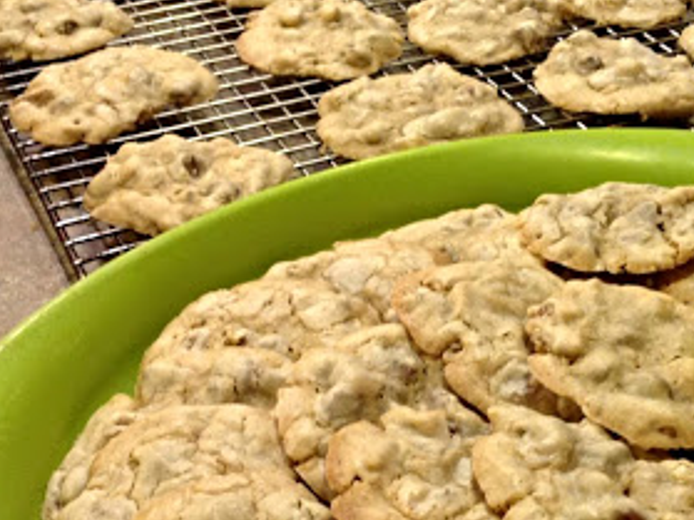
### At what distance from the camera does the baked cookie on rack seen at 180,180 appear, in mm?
625 mm

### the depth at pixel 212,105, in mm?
701 mm

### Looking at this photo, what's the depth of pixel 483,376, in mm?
470 mm

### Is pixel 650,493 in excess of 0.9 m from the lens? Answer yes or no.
no

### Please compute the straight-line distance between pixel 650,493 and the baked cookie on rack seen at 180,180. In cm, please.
26.4 cm

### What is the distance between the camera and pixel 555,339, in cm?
46.7 cm

